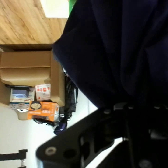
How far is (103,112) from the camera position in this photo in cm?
11.8

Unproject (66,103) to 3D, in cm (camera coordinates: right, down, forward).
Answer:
(-23.6, 26.8, 239.0)

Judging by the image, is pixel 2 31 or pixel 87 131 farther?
pixel 2 31

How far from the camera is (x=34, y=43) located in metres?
2.179

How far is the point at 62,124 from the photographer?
2.398 m

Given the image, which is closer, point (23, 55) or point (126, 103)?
point (126, 103)

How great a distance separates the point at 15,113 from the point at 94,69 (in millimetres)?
2664

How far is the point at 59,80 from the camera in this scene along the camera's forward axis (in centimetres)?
222.5

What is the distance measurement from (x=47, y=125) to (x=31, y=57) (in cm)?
95.3

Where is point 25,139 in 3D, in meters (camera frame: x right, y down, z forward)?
(-0.800, 0.765, 2.484)

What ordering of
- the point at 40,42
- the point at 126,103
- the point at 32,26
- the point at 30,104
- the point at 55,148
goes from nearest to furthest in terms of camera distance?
the point at 55,148
the point at 126,103
the point at 32,26
the point at 40,42
the point at 30,104

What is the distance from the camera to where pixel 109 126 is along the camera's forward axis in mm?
118

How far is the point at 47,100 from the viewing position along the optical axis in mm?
2374

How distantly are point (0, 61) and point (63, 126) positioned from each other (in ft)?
3.881

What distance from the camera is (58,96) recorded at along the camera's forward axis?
2.185 meters

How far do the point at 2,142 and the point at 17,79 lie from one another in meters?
0.934

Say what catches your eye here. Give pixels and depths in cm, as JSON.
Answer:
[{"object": "cloth", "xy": [136, 53], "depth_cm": 12.4}]

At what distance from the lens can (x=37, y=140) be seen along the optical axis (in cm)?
245.9
